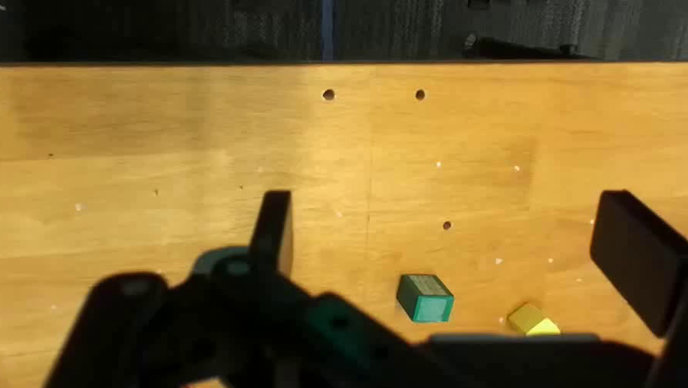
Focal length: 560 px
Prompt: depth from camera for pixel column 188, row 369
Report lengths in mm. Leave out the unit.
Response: 115

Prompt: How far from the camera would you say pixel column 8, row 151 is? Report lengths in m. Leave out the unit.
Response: 0.413

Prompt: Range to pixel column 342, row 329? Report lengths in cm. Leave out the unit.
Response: 8.9

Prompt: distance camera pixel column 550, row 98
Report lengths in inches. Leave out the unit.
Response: 20.7

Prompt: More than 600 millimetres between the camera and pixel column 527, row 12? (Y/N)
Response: Y

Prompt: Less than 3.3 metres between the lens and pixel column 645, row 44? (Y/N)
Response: Y

